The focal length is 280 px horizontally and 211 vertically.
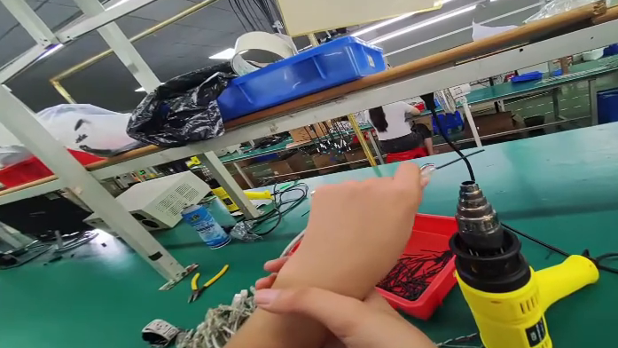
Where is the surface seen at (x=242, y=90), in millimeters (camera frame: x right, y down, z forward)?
(-94, -166, 438)

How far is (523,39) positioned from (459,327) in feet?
1.690

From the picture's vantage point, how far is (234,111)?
472 millimetres

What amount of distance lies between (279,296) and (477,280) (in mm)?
198

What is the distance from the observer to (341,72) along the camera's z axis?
1.215ft

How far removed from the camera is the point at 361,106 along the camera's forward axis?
391 millimetres

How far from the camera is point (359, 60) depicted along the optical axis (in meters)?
0.374

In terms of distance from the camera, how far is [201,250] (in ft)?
5.256

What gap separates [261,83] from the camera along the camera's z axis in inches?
16.59

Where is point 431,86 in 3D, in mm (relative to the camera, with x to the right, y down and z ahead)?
(160, -152, 338)

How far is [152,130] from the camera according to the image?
487mm

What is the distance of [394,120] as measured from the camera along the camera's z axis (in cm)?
253.6

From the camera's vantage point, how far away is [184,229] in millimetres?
1617

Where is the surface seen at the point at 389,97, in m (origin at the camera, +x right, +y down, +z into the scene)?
(0.111, -0.140, 0.367)
